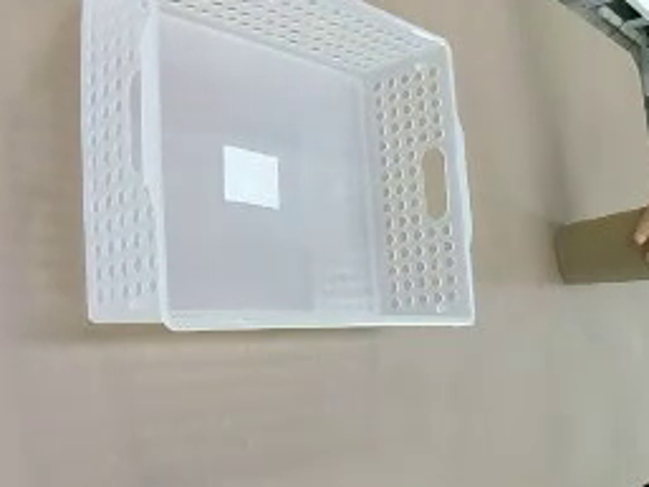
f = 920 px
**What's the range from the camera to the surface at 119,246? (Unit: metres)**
~0.453 metres

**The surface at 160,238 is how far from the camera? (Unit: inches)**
~16.7 inches

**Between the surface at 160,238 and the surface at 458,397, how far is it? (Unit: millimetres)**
~385 millimetres

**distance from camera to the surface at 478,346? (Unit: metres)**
~0.771 metres

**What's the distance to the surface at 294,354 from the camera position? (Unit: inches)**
~23.3 inches

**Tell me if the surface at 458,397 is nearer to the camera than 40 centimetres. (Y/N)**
N

